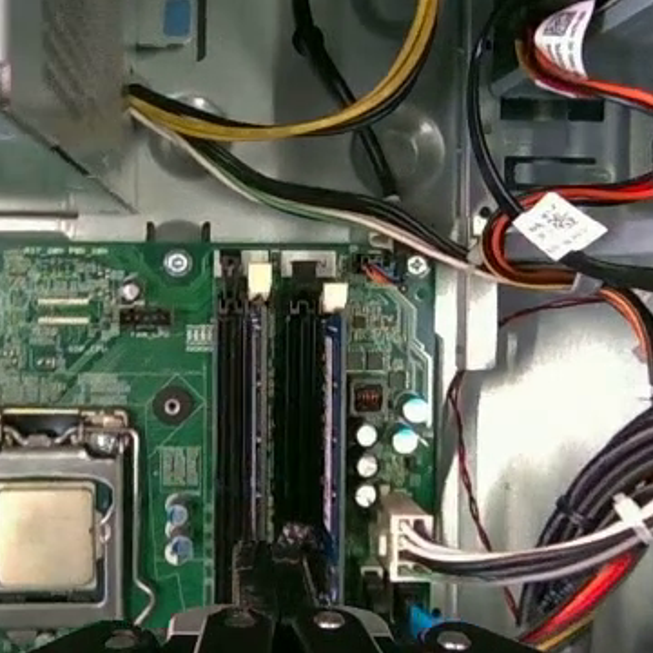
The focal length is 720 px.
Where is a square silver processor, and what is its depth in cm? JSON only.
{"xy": [40, 519], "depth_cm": 21.3}
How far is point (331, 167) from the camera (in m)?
0.229
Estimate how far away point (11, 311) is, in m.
0.217
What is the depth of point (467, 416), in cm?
23.3
